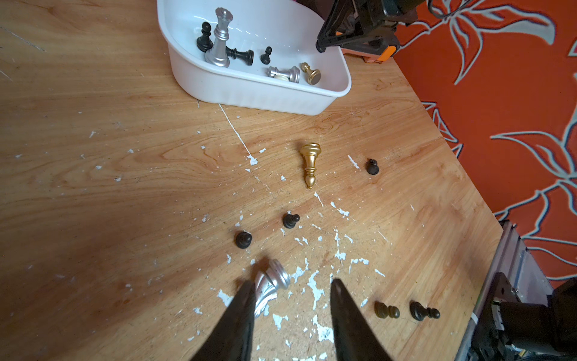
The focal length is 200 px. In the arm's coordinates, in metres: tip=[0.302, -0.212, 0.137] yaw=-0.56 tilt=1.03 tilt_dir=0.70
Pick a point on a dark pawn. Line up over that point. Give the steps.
Dark pawn: at (203, 41)
Going straight down, the gripper lands at: (234, 289)
Offset right in the image: about -0.080 m
Offset up in the image: about 0.272 m
Image right, in the arm's axes = (cos(yaw), sin(yaw)) = (cos(-0.56), sin(-0.56)) = (0.847, -0.531)
Image up, in the arm's axes = (-sin(yaw), cos(yaw)) = (0.531, 0.847)
Move = offset right * image right + offset up * image up = -0.080 * (0.847, -0.531) + 0.272 * (0.531, 0.847) = (0.077, 0.273) m
Goal = tip + move = (0.302, -0.212) + (0.077, 0.273) = (0.379, 0.061) m
Length of the move = sqrt(0.077^2 + 0.273^2) = 0.284 m
Lined up before the move (within 0.02 m)? 0.284 >= 0.02, so no
